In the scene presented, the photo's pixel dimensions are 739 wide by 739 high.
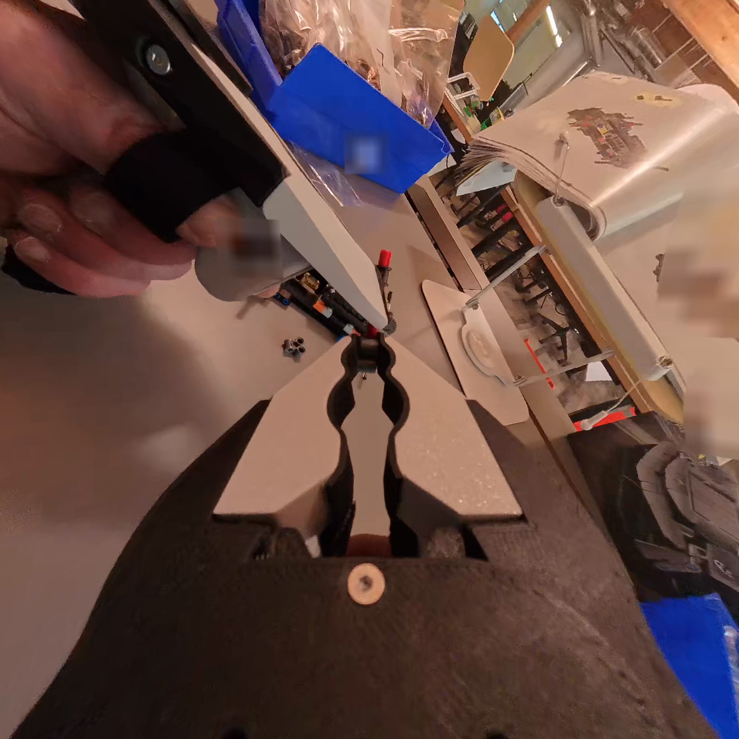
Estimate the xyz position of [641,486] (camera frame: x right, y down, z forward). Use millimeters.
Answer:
(405, 174, 462)

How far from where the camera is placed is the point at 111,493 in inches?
5.56

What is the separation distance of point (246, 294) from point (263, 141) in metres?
0.054

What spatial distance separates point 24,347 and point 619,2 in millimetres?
8350

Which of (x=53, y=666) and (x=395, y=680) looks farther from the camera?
(x=53, y=666)

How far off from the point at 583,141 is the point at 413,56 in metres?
0.250

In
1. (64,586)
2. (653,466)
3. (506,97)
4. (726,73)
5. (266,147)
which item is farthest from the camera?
(726,73)

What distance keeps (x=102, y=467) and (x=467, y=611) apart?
168 mm

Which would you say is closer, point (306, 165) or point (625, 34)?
point (306, 165)

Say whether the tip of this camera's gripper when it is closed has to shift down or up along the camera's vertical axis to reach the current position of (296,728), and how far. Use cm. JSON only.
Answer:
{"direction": "down", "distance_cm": 5.7}

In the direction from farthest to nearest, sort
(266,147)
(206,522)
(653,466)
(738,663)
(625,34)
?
1. (625,34)
2. (653,466)
3. (738,663)
4. (266,147)
5. (206,522)

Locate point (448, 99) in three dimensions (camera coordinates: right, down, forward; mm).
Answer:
(425, -1459, 1673)

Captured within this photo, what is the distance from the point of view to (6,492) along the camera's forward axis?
12.2 cm

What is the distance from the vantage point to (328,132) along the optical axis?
0.377m

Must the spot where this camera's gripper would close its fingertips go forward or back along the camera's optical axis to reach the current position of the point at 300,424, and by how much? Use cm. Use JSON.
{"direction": "back", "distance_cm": 6.7}

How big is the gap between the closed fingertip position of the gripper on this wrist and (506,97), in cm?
341.9

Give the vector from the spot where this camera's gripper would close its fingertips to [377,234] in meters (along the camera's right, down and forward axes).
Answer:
(0.010, -0.168, 0.268)

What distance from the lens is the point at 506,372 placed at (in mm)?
489

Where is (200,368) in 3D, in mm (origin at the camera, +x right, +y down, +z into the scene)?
(-104, -1, 191)

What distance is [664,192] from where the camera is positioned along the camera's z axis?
31.3 cm

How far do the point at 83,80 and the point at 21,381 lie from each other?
0.413ft

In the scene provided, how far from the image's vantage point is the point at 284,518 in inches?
2.48

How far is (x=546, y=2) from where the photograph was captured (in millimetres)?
4909

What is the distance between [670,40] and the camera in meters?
4.499

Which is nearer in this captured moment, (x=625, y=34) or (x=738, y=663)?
(x=738, y=663)

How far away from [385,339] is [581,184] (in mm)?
333

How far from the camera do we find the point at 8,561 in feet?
0.377
